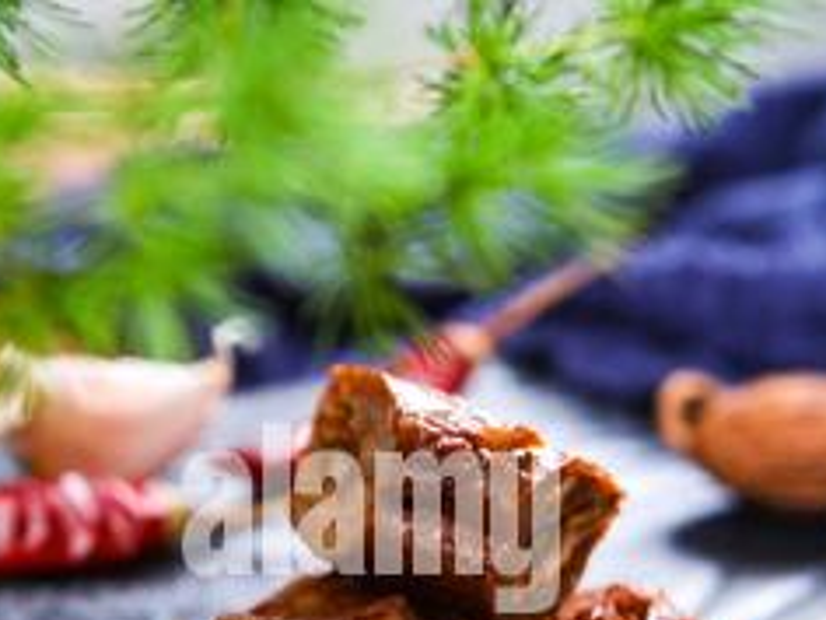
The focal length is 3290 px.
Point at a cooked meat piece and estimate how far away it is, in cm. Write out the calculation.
Position in the image: (463, 502)
Edges: (313, 439), (586, 562)
Span in pixels = sqrt((586 - 313)^2 + (562 - 439)^2) = 299 px
True span: about 3.2 cm
Distance from the camera = focal length * true span / span in pixels = 3290 * 3.2 / 299 = 35.2 cm
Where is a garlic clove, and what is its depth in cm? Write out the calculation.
Position in the image: (117, 411)
Edges: (15, 436), (229, 387)
Span in pixels = sqrt((229 - 15)^2 + (436 - 387)^2) = 220 px
True span: about 3.0 cm
Distance from the camera = focal length * true span / span in pixels = 3290 * 3.0 / 220 = 44.9 cm
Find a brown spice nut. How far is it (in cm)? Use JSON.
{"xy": [789, 436], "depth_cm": 44.3}
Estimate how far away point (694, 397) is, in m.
0.464
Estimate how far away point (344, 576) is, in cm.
36.0
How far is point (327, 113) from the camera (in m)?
0.328
